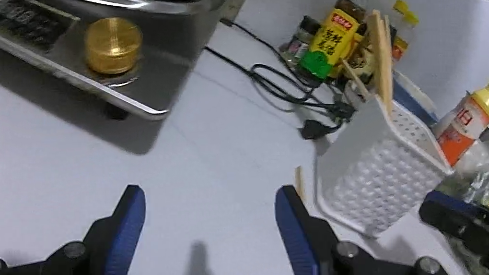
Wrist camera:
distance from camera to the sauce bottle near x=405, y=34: 53.3 centimetres.
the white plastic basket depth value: 23.0 centimetres.
